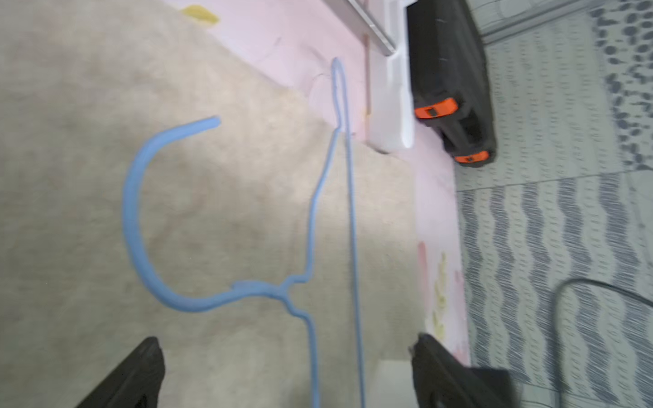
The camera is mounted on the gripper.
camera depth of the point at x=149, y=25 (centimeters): 13.5
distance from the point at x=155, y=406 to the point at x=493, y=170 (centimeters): 76.5
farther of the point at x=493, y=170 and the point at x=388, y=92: point at x=493, y=170
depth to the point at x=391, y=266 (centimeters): 32.5
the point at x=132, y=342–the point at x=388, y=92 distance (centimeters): 34.5
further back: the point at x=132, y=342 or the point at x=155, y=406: point at x=132, y=342
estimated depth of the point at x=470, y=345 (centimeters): 69.9
